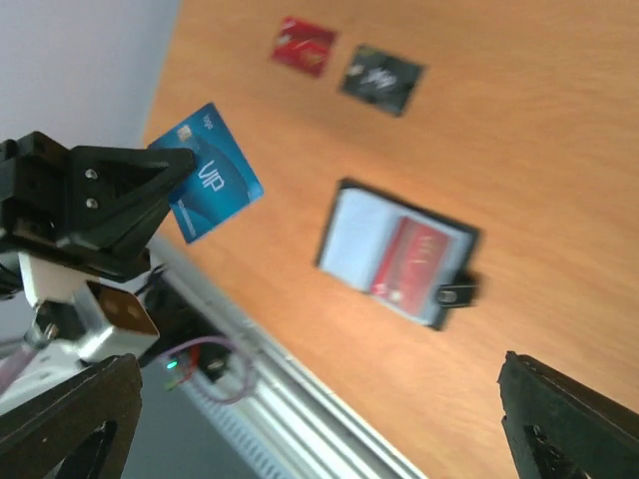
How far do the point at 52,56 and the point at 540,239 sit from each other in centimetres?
67.0

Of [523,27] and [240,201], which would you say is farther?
[523,27]

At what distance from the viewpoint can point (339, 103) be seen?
431mm

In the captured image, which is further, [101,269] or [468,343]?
[468,343]

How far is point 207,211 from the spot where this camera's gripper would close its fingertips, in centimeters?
15.2

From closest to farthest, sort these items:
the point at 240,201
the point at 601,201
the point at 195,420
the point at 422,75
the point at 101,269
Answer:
the point at 240,201 < the point at 101,269 < the point at 601,201 < the point at 422,75 < the point at 195,420

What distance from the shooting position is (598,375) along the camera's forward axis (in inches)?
12.03

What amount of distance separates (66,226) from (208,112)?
0.11 meters

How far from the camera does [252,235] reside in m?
0.51

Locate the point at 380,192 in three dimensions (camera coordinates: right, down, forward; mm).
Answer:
(66, -46, 407)

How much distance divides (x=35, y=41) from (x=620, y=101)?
687 mm

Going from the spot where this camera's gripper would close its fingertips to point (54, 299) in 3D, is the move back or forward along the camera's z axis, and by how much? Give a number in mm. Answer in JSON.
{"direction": "forward", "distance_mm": 116}

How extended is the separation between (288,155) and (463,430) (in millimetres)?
346

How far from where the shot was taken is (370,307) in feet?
1.37

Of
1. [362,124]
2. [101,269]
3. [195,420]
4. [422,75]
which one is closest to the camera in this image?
[101,269]

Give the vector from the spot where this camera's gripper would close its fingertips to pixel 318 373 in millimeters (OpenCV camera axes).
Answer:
(1, 126, 361)

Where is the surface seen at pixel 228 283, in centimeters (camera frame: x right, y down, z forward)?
(-12.1, 6.5, 53.7)

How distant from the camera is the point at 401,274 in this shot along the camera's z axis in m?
0.38

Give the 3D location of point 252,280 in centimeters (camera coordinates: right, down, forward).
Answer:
(-8.4, 5.8, 51.2)

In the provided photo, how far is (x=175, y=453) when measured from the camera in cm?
60.4

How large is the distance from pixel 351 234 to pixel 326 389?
185 millimetres

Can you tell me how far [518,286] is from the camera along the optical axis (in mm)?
337

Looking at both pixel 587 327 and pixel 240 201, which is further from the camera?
pixel 587 327

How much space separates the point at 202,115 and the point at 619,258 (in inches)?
12.67

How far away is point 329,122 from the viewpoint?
43.9cm

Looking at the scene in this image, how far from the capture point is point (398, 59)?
0.39m

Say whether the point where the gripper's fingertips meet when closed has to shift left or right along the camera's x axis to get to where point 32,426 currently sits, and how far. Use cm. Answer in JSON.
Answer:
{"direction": "left", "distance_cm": 4.5}
